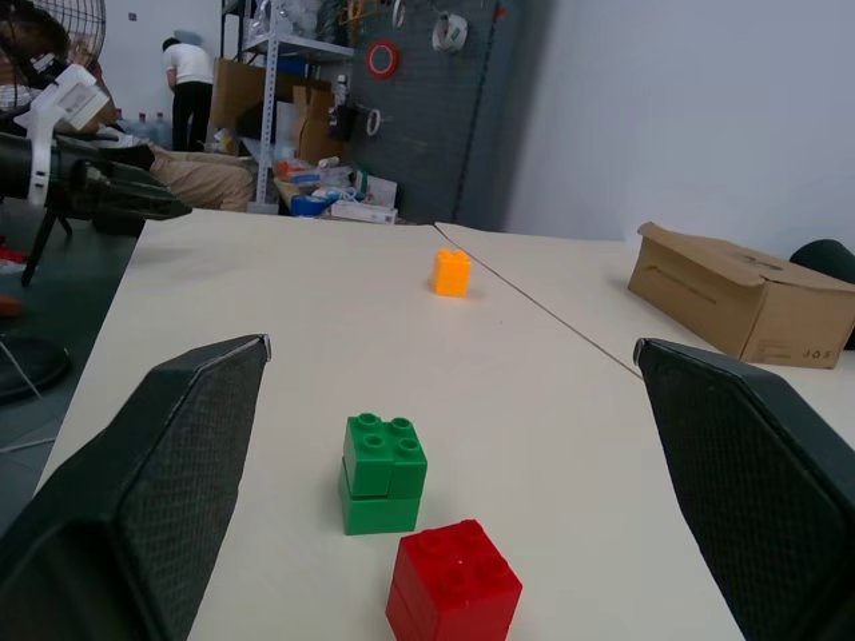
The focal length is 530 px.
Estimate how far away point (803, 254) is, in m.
0.661
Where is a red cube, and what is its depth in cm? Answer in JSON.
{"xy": [452, 585], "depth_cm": 16.3}
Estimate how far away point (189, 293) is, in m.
0.424
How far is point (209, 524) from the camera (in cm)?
7.3
